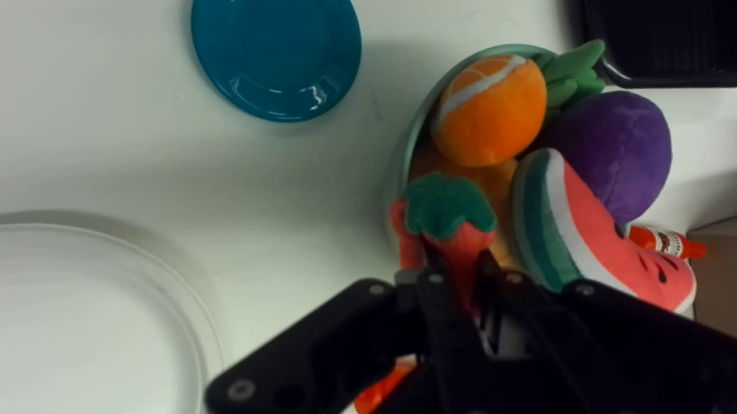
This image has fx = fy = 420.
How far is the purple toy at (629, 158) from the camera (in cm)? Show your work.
Real size: about 6.4 cm
Endpoints: (571, 105), (662, 188)
Size in the image = sqrt((662 - 571)^2 + (188 - 105)^2) = 123 px
Distance = focal length * real size / size in the image = 420 * 6.4 / 123 = 21.9 cm
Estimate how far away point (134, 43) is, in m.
0.223
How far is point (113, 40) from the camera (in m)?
0.219
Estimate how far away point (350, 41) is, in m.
0.266
